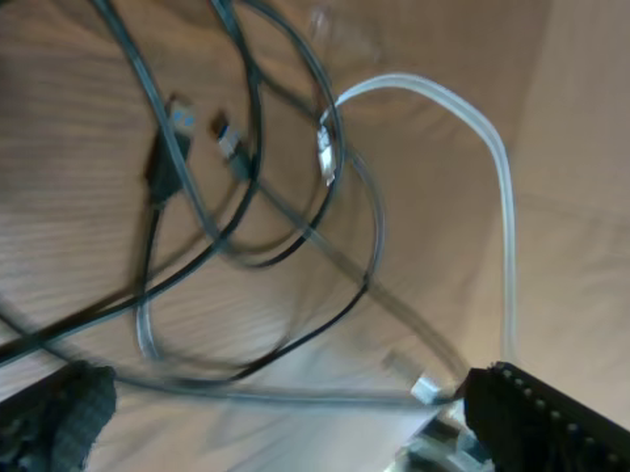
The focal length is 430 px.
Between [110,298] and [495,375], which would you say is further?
[110,298]

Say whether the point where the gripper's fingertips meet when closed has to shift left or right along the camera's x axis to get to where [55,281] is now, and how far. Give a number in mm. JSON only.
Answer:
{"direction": "left", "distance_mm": 94}

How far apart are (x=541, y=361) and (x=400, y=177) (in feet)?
1.610

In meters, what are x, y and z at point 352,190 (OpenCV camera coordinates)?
(0.027, -0.034, 0.319)

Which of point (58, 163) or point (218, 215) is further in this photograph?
point (218, 215)

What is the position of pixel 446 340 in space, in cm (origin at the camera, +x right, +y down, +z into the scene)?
(20.7, 16.5, 68.2)

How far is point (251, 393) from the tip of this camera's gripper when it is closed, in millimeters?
209

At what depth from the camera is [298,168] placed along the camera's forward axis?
0.261m

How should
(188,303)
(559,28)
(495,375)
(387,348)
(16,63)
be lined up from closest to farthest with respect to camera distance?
(495,375) < (16,63) < (188,303) < (387,348) < (559,28)

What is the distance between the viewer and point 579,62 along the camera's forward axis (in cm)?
62.7

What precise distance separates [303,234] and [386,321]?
207 millimetres

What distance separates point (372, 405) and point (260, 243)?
12.61 inches

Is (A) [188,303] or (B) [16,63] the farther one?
(A) [188,303]

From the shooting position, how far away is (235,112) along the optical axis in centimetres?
20.8

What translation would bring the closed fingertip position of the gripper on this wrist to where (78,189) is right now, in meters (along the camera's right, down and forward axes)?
(-0.084, -0.051, 0.061)

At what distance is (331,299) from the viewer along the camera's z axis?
0.342m

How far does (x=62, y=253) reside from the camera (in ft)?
0.517

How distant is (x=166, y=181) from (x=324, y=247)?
149mm

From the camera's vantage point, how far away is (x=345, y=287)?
355 millimetres

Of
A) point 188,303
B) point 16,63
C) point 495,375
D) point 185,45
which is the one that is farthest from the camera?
point 188,303

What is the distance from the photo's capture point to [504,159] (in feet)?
2.143

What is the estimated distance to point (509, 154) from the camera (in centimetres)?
67.4

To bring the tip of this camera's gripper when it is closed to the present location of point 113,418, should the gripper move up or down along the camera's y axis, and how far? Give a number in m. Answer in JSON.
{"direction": "down", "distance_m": 0.054}

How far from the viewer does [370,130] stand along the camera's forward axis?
31.8cm

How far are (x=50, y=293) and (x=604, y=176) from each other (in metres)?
0.701

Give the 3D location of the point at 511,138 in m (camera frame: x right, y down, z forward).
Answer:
(0.294, -0.147, 0.654)

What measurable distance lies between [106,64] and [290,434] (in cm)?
30.6
